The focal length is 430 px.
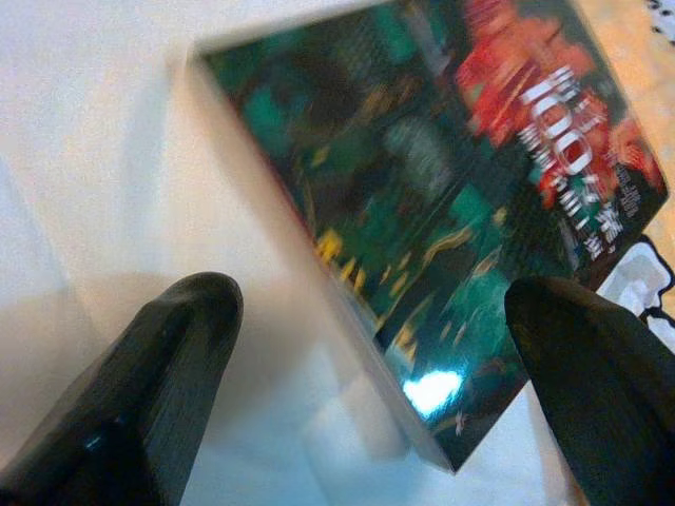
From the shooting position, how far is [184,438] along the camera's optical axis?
7.0 centimetres

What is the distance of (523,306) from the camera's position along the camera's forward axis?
9.3 centimetres

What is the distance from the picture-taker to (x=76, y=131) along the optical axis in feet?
0.333

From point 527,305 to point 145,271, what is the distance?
0.088 m

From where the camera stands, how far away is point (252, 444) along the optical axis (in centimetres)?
10.5

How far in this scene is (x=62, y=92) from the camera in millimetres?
102

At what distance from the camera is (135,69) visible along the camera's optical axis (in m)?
0.111

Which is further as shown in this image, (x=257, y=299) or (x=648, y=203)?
(x=648, y=203)

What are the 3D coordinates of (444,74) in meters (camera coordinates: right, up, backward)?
(0.037, 0.065, -0.154)

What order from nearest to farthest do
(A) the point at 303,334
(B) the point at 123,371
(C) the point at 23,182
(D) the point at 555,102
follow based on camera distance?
1. (B) the point at 123,371
2. (C) the point at 23,182
3. (A) the point at 303,334
4. (D) the point at 555,102

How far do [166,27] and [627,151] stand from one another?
0.210 meters

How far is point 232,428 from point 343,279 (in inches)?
1.82

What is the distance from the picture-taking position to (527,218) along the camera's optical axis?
159mm

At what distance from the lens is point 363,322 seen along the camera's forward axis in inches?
4.62

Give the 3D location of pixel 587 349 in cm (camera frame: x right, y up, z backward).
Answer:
(4.1, -1.6, -7.1)

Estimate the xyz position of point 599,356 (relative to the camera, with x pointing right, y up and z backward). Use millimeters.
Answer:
(41, -17, -68)

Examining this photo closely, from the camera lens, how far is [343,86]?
0.419 ft

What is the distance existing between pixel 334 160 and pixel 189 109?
0.042 m

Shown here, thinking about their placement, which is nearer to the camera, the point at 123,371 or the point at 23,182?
the point at 123,371

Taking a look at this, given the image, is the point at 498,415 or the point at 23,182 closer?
the point at 23,182

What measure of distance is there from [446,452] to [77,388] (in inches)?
3.84

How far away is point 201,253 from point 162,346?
0.047 metres

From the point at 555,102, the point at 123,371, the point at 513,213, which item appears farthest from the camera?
the point at 555,102
